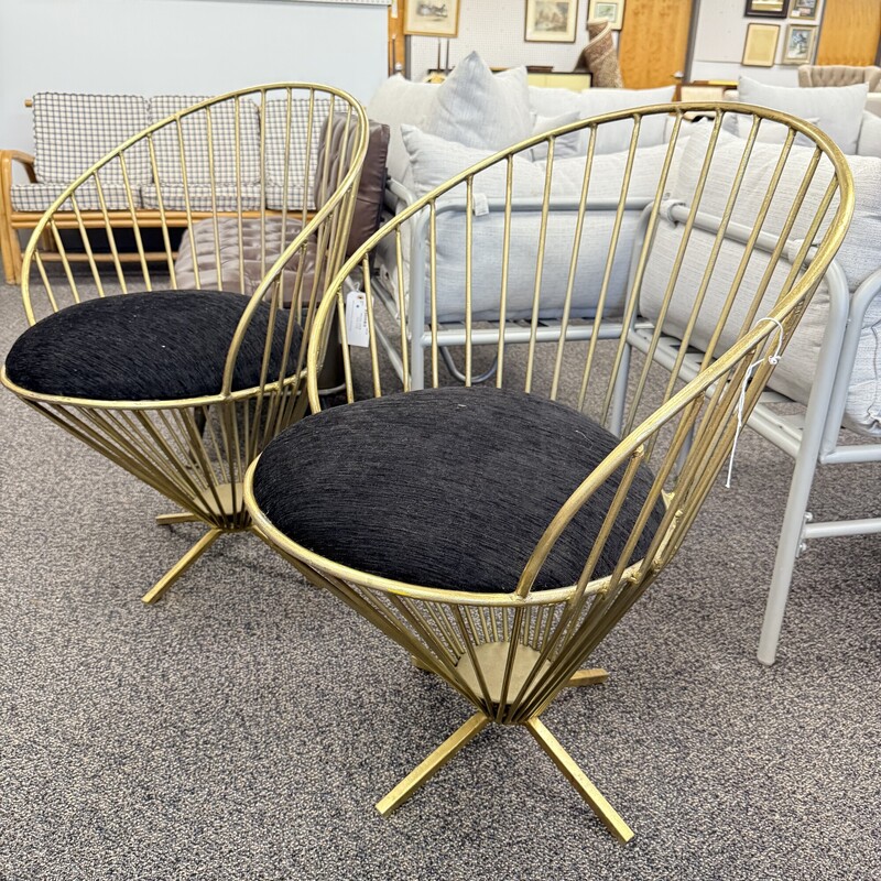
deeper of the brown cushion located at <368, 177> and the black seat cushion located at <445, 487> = brown cushion
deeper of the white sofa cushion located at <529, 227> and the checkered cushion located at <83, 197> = checkered cushion
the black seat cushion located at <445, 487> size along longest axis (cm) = 55
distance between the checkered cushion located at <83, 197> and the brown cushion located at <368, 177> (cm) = 191
